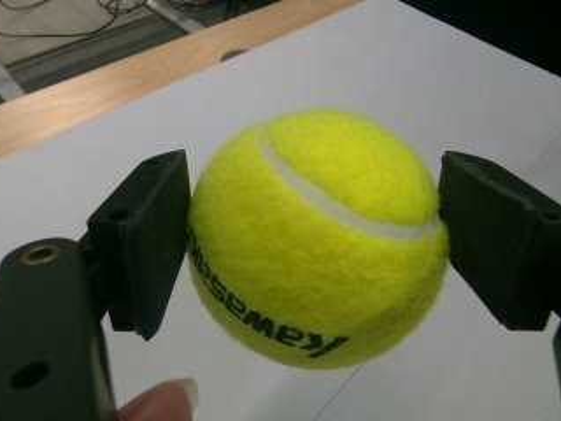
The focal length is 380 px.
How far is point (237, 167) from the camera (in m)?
0.084
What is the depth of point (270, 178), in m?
0.079
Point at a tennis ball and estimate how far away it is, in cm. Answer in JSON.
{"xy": [316, 237], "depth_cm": 7.5}
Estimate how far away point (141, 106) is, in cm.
34.9
